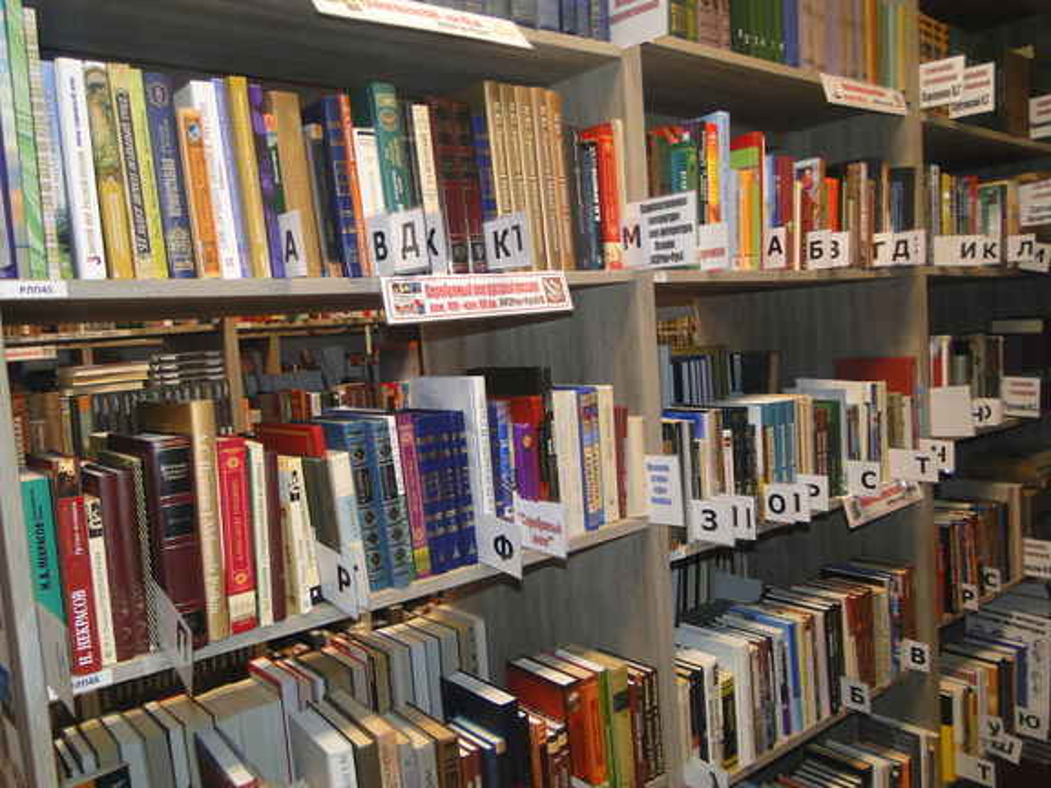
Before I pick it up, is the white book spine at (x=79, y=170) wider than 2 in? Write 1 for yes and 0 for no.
0
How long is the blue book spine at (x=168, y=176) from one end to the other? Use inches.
About 8.0 in
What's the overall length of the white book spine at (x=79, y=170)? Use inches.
About 8.2 in
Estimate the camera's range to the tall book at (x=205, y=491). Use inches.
About 42.8 in
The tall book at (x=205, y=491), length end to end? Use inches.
About 9.2 in
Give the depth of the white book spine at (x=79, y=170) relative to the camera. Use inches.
About 40.5 in
